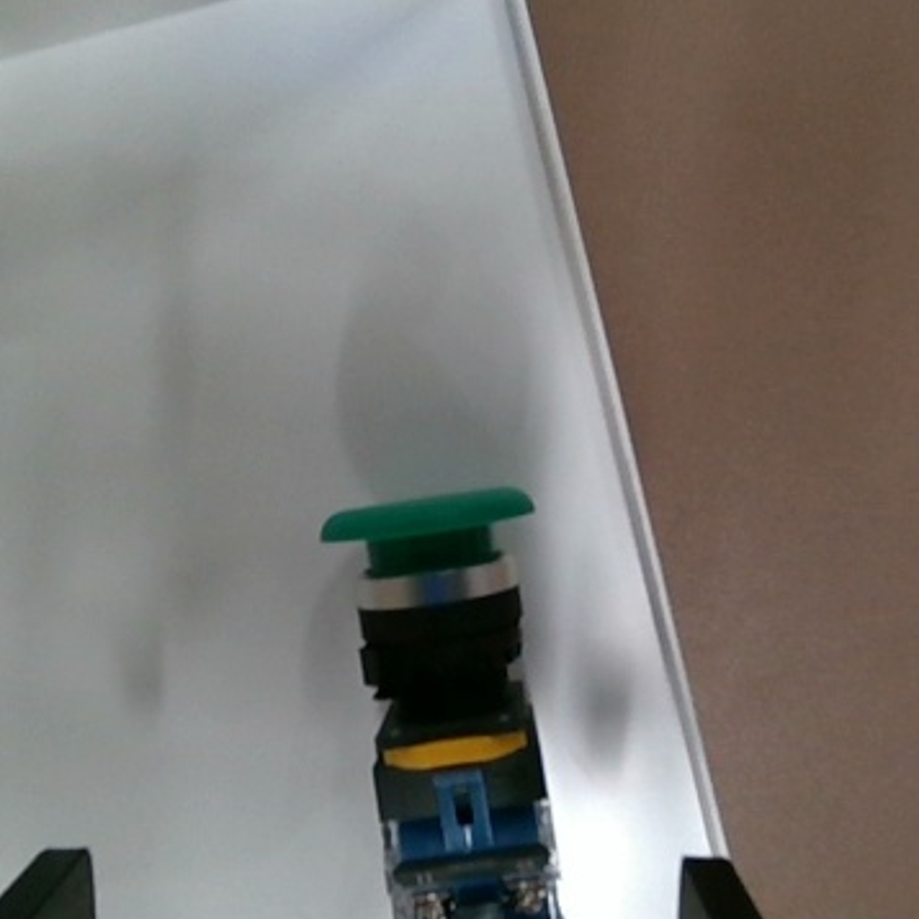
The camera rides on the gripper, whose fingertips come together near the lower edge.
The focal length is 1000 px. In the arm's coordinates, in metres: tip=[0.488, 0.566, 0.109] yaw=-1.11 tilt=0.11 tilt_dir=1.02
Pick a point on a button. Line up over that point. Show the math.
Button: pixel (444, 722)
Going straight down, the gripper lands at: (397, 875)
Error right in the image ~ 0.008 m
Error up in the image ~ 0.025 m
Image right, in the arm's axes = (cos(yaw), sin(yaw)) = (cos(-1.11), sin(-1.11)) = (0.445, -0.896)
Image up, in the arm's axes = (-sin(yaw), cos(yaw)) = (0.896, 0.445)
Move = error right * image right + error up * image up = 0.008 * (0.445, -0.896) + 0.025 * (0.896, 0.445) = (0.026, 0.004) m
New position = tip + move = (0.488, 0.566) + (0.026, 0.004) = (0.514, 0.570) m
Distance to move = sqrt(0.026**2 + 0.004**2) = 0.026 m
Lined up before moving (within 0.02 m)? 0.026 >= 0.02, so no
